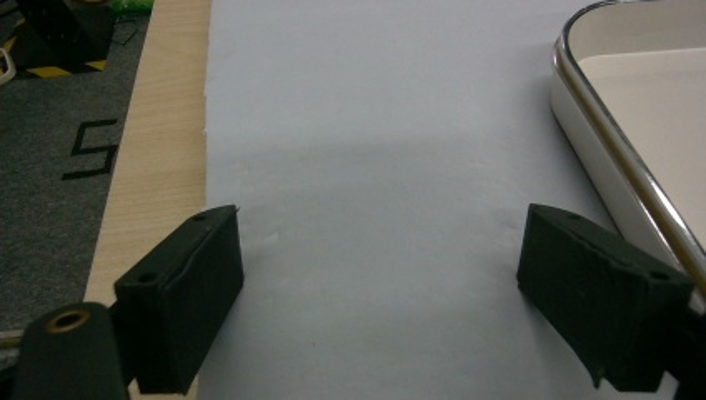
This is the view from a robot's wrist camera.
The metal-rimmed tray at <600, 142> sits 0.10m from the camera.
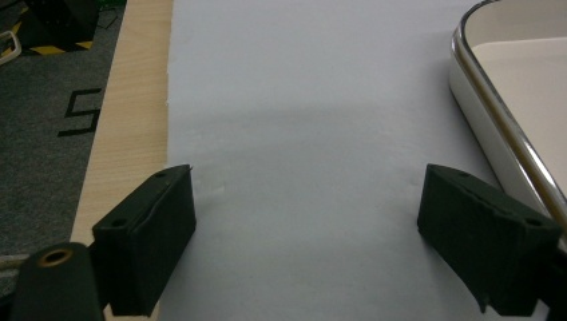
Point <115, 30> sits 1.08m from the camera.
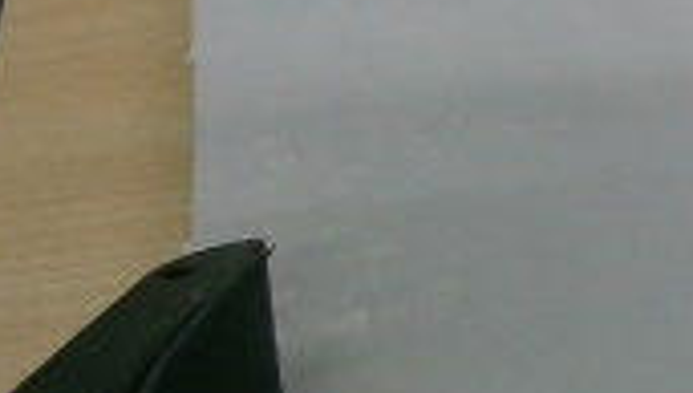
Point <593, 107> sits 0.13m from the camera.
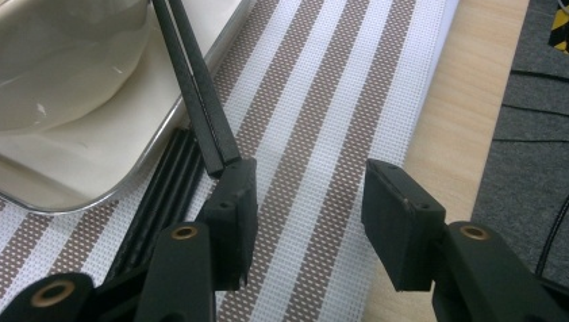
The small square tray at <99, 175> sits 0.12m from the camera.
